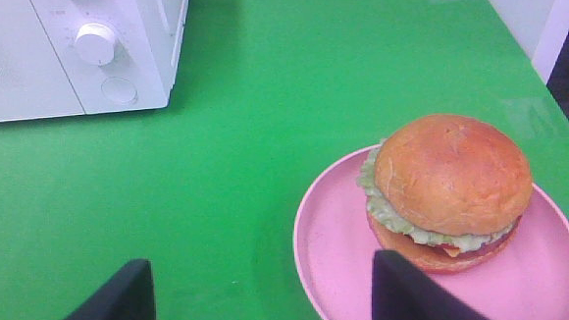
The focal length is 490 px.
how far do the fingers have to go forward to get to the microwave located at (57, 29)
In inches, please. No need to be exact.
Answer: 15 in
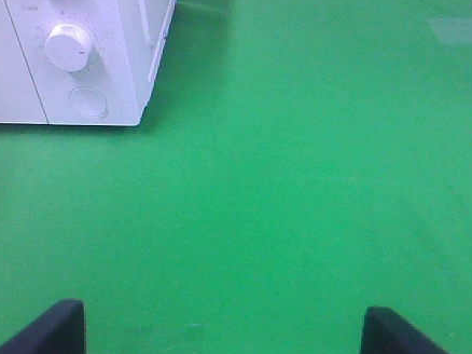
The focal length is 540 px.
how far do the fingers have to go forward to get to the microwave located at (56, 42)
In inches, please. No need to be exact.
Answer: 14 in
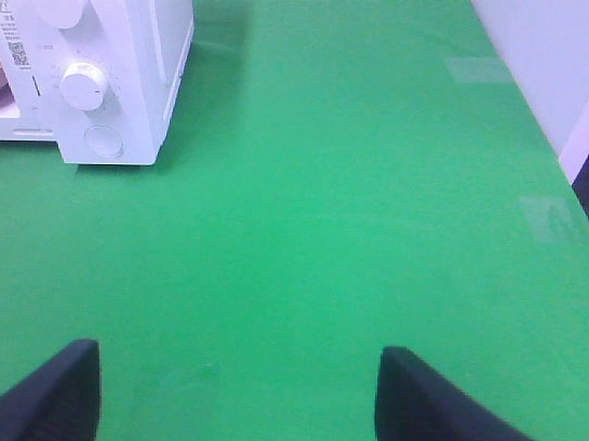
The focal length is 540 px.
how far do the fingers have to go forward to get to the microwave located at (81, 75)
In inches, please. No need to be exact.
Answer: 14 in
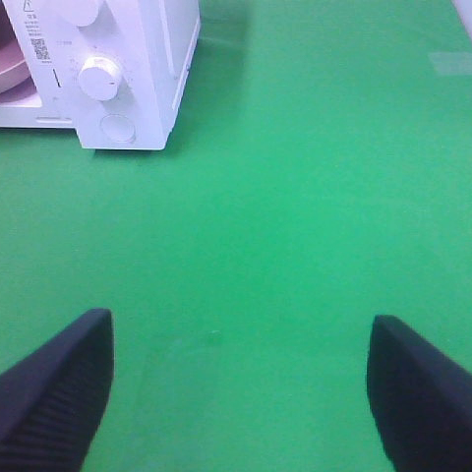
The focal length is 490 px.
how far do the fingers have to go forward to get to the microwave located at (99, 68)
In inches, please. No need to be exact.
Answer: 14 in
